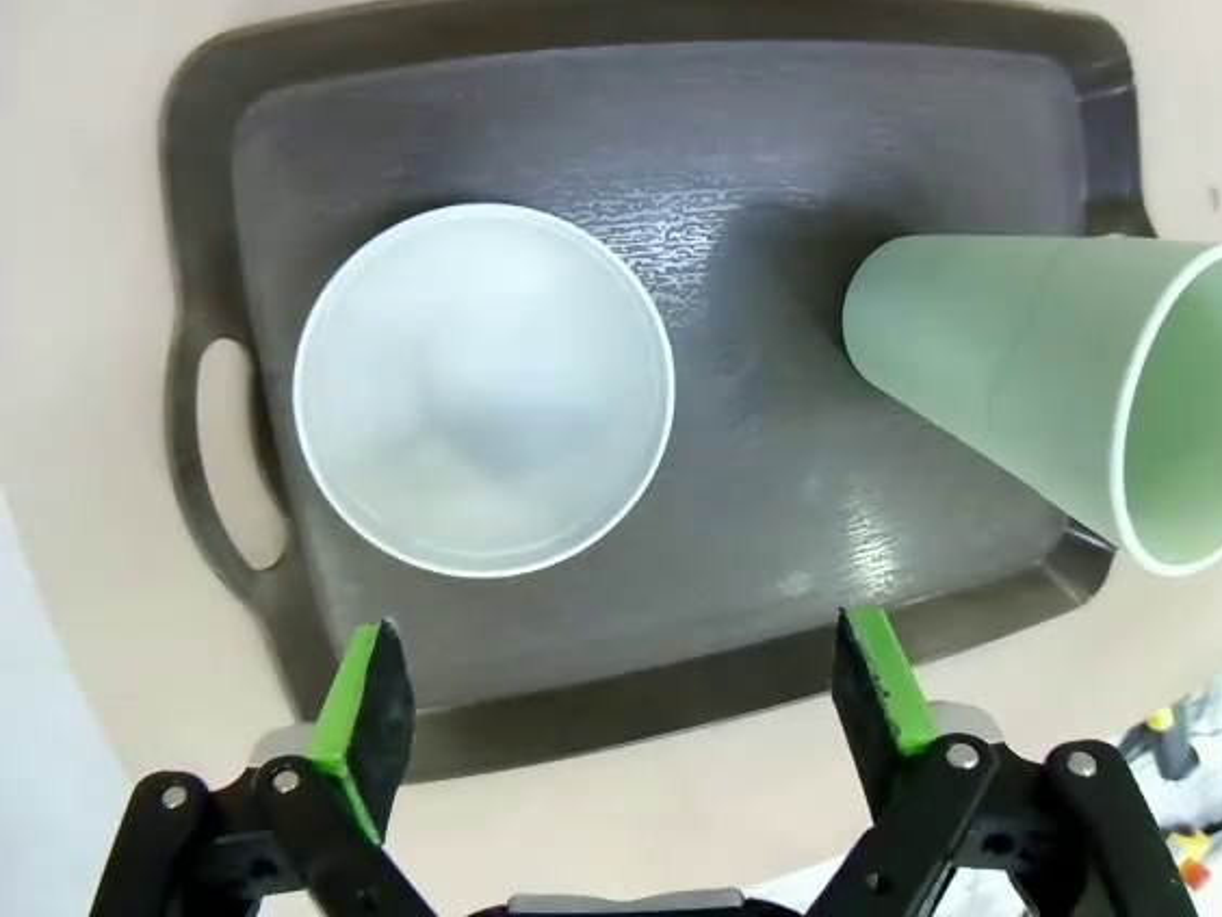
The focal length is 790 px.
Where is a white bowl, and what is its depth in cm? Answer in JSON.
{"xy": [479, 386], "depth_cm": 27.2}
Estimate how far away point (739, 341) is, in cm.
30.1
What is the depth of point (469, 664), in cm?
30.7
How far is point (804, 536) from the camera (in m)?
0.330
